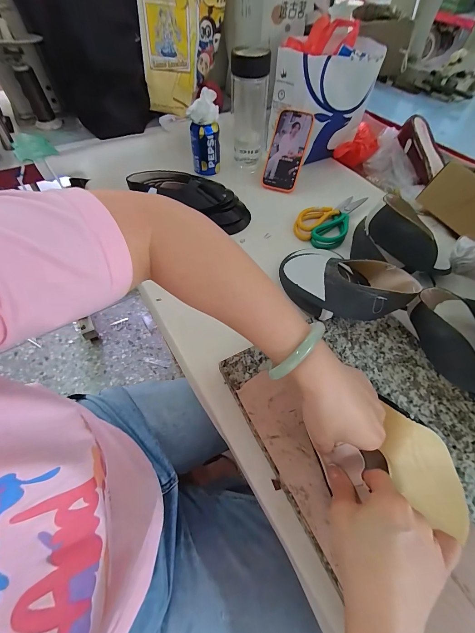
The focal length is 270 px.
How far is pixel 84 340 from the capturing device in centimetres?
121.3

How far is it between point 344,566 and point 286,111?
77.0cm

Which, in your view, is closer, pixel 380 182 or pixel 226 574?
pixel 226 574

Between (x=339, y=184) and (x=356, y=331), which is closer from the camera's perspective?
(x=356, y=331)

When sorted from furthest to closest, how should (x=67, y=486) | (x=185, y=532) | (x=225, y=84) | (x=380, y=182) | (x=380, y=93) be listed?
(x=380, y=93) > (x=225, y=84) > (x=380, y=182) > (x=185, y=532) > (x=67, y=486)

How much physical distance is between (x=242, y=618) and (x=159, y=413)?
28.1cm

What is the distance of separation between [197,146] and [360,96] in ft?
1.246

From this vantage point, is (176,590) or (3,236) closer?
(3,236)

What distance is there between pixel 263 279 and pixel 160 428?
0.335m

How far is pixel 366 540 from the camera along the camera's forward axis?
8.11 inches

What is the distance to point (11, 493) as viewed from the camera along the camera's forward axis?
7.03 inches

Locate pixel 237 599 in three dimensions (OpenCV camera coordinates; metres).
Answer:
(0.000, 0.360, 0.338)

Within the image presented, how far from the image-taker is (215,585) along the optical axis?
0.342 metres

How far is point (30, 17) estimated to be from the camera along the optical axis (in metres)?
0.551

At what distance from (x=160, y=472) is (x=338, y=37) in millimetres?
978

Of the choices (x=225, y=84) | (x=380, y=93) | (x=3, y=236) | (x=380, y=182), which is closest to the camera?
(x=3, y=236)

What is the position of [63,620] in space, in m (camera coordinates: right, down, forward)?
(-0.116, 0.202, 0.177)

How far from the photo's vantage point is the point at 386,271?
0.405 m

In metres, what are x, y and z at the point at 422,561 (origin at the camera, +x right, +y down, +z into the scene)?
(0.138, 0.182, 0.197)

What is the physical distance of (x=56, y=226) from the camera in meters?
0.181

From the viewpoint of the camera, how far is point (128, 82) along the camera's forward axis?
56.8 cm

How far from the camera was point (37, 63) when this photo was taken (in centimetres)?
61.0

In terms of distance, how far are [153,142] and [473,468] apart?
2.782 feet
